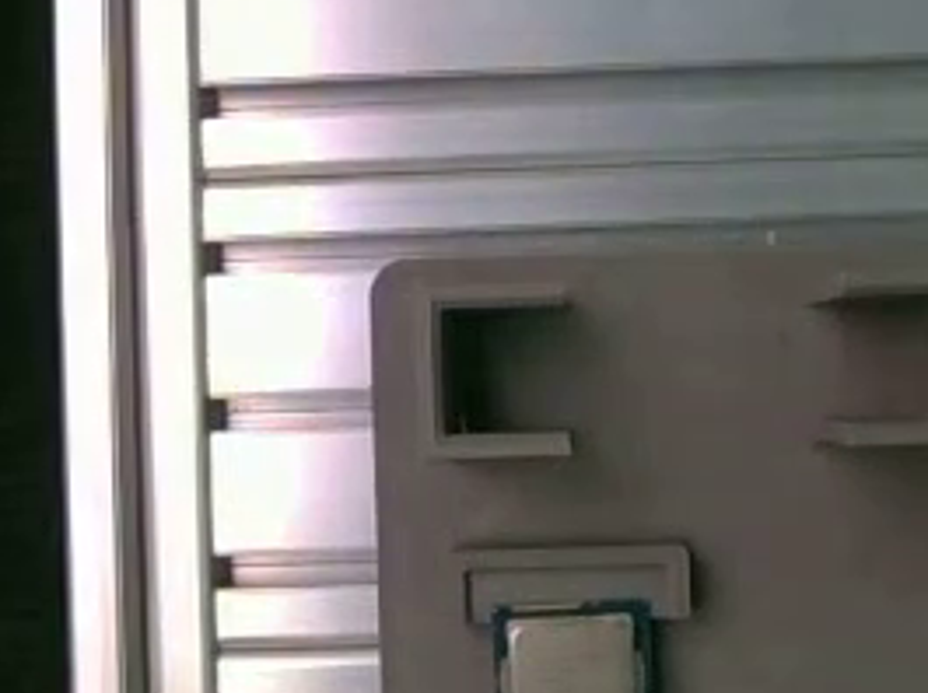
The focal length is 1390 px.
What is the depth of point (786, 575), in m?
0.34
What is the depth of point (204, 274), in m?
0.36
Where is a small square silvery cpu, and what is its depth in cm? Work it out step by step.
Location: (572, 666)
Edge pixels: (500, 685), (654, 677)
Span in pixels = √((654 − 500)² + (685 − 677)²) = 154 px
Physical span ≈ 3.6 cm
Depth = focal length × physical span / span in pixels = 1390 × 3.6 / 154 = 32.5 cm
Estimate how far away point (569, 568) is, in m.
0.33
